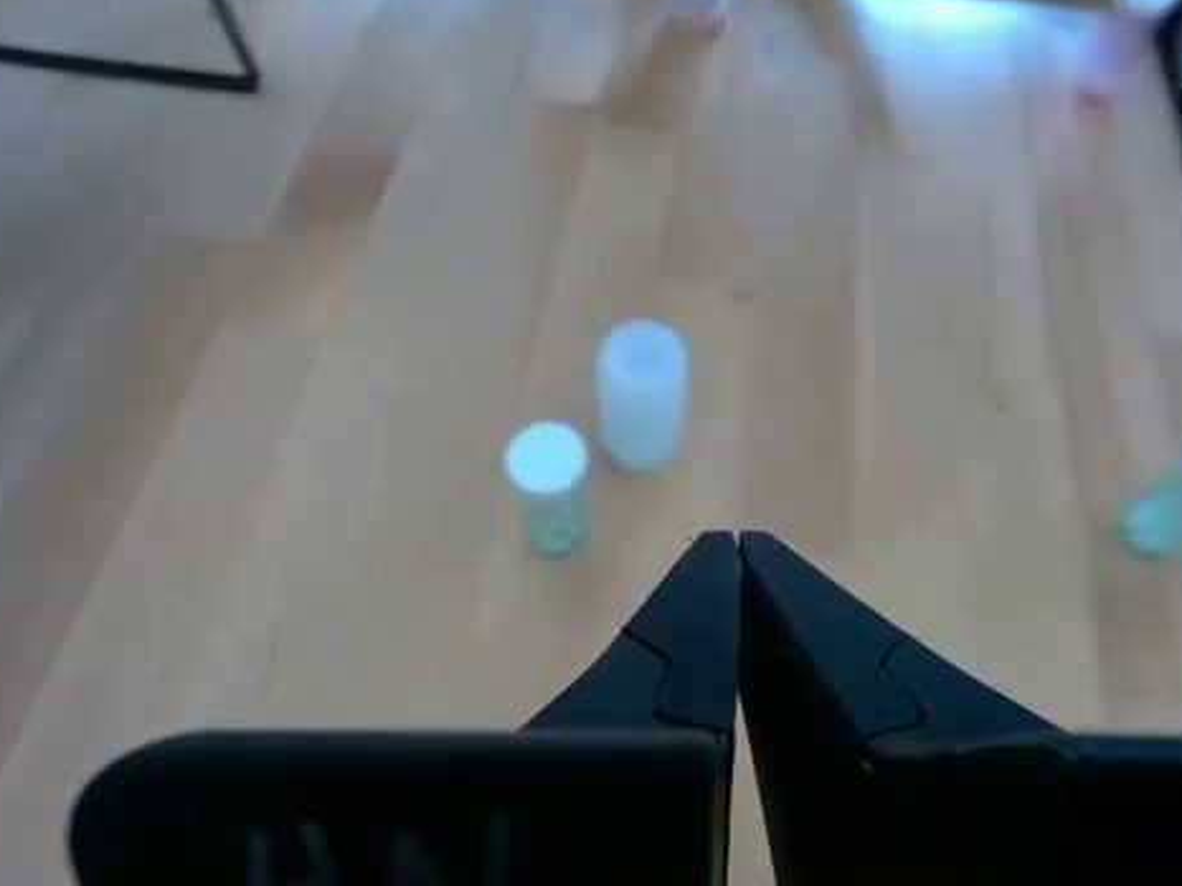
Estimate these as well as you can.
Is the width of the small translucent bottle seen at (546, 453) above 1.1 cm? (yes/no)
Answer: yes
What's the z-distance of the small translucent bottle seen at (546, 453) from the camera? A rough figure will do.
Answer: around 27 cm
